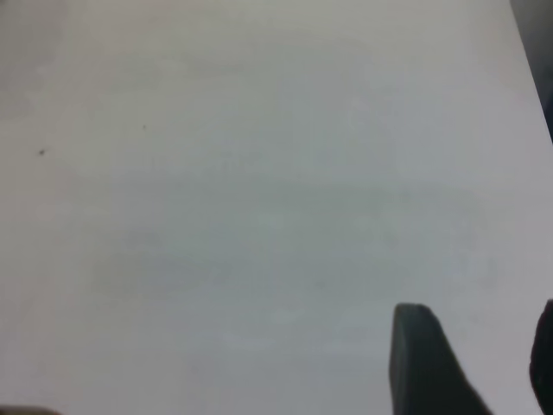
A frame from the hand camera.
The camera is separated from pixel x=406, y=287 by 18.0 inches.
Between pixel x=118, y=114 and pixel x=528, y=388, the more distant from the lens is pixel x=118, y=114.
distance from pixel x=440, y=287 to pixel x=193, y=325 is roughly 8.4 inches
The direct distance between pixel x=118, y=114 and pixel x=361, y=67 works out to 10.6 inches.
